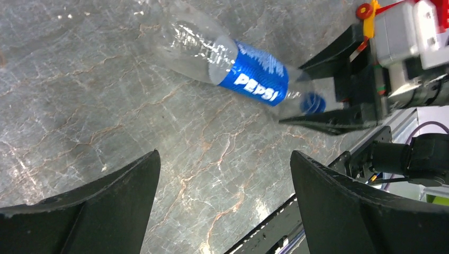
Does the hand's line of travel pass the bottle at (197, 50) at a distance of 5 cm or less? -> Yes
If the hand keeps moving straight where it points, how far until the fingertips are level with the bottle at (197, 50), in cm? Tell me briefly. -> 9.9 cm forward.
